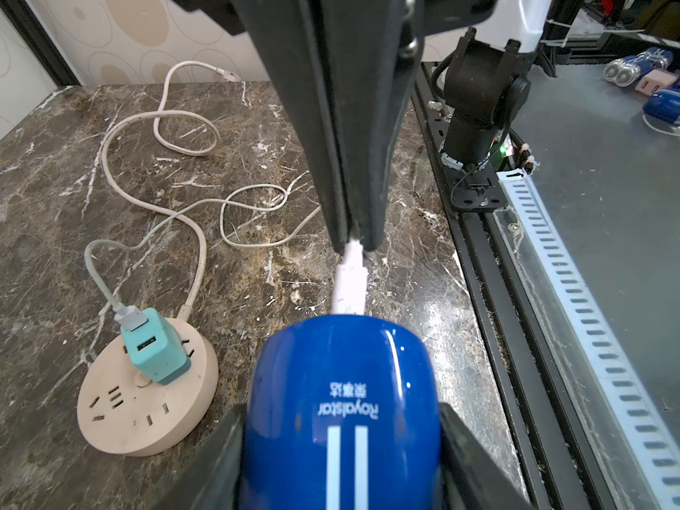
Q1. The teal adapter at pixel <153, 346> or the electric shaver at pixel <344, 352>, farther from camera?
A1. teal adapter

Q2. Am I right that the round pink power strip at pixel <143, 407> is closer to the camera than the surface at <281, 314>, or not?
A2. Yes.

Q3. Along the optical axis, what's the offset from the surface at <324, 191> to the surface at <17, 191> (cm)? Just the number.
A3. 32

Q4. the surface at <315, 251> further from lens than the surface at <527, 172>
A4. No.

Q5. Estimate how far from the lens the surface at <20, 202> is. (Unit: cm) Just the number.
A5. 40

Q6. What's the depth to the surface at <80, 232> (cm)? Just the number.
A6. 37

